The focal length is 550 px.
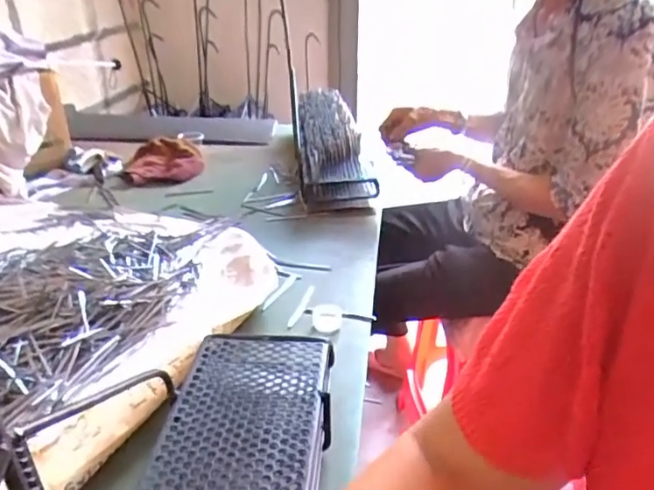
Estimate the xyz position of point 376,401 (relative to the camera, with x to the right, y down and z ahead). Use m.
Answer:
(0.134, 0.419, 1.485)

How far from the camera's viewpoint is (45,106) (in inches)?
49.08

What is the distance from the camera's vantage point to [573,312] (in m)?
0.268

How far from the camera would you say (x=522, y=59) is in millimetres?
1011

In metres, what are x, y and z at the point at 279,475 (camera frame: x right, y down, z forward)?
(-0.039, 0.192, 0.460)

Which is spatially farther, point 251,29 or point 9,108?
point 251,29

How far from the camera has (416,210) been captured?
4.594ft

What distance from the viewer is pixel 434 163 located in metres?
1.094

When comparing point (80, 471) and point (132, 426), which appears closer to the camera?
point (80, 471)

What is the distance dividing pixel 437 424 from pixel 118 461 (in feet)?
1.226

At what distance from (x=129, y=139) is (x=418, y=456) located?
1.453 meters

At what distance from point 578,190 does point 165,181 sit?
88.5 centimetres

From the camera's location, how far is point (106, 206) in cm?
120.3

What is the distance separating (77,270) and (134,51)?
1.721 metres

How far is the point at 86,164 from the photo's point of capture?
1.325m

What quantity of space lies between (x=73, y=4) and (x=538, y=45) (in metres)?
1.748

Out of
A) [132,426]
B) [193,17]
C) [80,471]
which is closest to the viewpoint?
[80,471]

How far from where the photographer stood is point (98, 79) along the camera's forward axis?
2031 mm

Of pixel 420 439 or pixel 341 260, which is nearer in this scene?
pixel 420 439

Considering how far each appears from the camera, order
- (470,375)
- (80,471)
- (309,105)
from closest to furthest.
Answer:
(470,375)
(80,471)
(309,105)

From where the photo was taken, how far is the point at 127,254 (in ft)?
3.003

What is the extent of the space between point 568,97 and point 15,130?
1124 millimetres

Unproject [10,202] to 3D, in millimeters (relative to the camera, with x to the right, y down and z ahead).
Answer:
(-637, -86, 1119)
